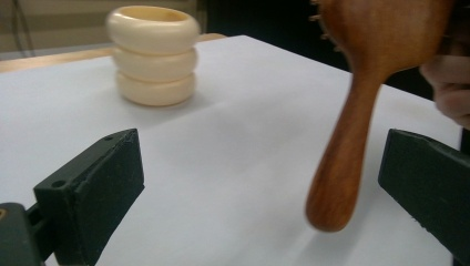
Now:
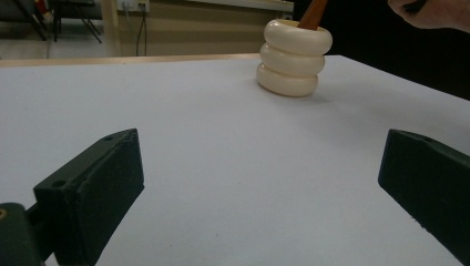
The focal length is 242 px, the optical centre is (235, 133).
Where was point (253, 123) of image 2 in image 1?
hidden
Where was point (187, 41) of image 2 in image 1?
[86, 25]
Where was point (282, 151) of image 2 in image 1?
hidden
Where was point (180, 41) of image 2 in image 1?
[76, 26]
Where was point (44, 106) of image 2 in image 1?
out of view
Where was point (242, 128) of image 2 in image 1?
hidden
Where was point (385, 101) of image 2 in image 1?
[280, 90]
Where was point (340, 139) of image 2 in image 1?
[215, 161]
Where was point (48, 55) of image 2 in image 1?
out of view
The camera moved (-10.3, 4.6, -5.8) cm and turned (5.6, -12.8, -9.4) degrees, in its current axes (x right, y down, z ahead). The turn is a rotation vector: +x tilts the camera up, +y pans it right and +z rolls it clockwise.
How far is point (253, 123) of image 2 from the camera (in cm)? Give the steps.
In image 1: hidden, so can't triangulate
Depth by eye ≈ 29.6 cm
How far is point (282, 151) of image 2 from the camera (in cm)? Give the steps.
In image 1: hidden, so can't triangulate
Depth by eye ≈ 25.5 cm
